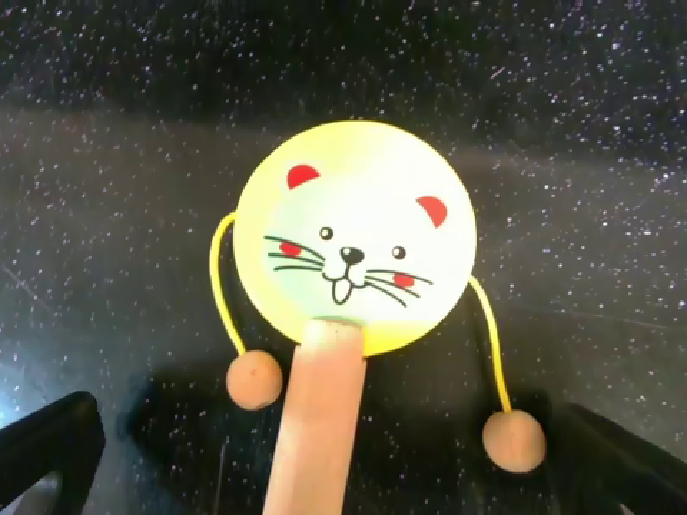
**Question:** Need depth of the drum at pixel (x=355, y=258) from the camera.
**Answer:** 3.7 inches

**Question:** Depth reading at the table at pixel (x=39, y=170)?
**Answer:** 4.2 inches

**Question:** How far does the surface at (x=431, y=404) lie from the point of view of this shot?
**Answer:** 4.0 inches

**Question:** How far away from the viewer does the surface at (x=321, y=92) sit?
**Answer:** 4.3 inches

**Question:** camera to the surface at (x=659, y=110) distance pls
**Answer:** 4.3 inches

**Question:** Looking at this photo, what's the depth of the surface at (x=106, y=180)?
**Answer:** 4.2 inches

